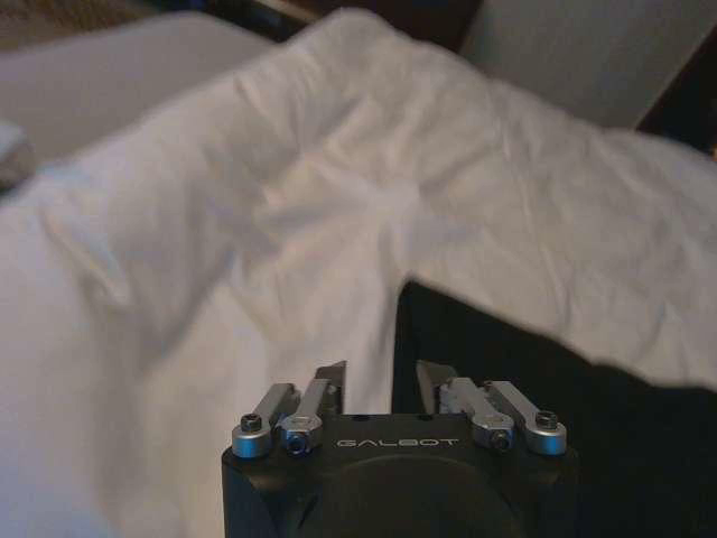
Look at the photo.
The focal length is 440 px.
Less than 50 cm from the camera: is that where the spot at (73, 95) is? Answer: no
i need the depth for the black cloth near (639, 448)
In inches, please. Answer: It's 14.2 in away.
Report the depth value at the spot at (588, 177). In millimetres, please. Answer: 928 mm, roughly.
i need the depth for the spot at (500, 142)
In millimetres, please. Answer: Depth: 852 mm.
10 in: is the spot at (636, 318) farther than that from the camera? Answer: yes
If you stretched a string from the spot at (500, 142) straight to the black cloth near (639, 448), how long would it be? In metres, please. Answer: The distance is about 0.634 m.
